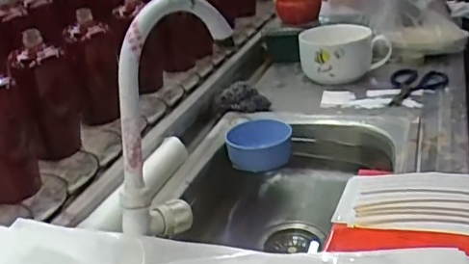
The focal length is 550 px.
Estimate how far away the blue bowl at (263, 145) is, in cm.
91.6
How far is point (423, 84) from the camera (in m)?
1.069
